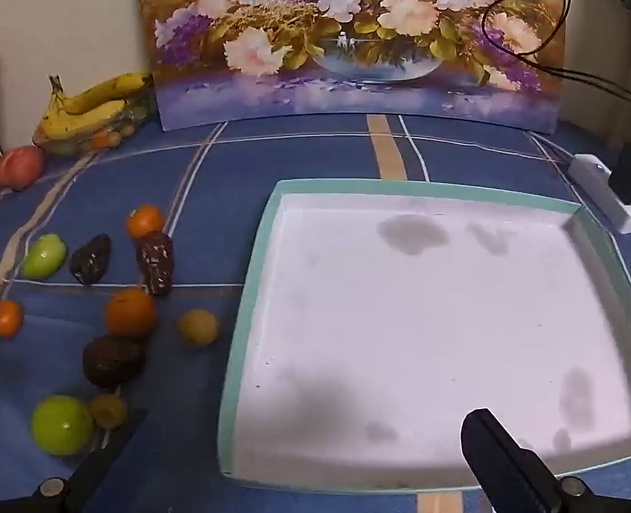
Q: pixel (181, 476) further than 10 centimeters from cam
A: Yep
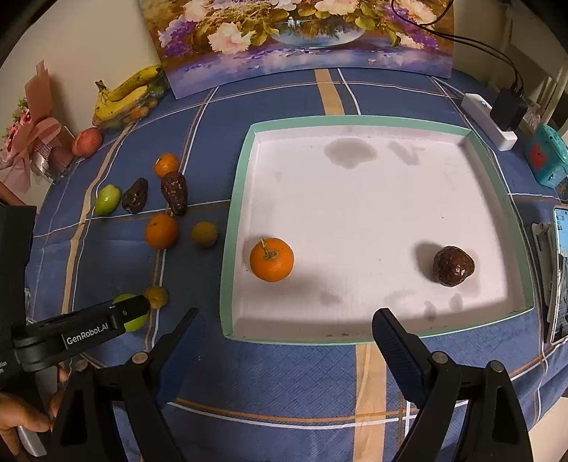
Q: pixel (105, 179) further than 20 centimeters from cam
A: Yep
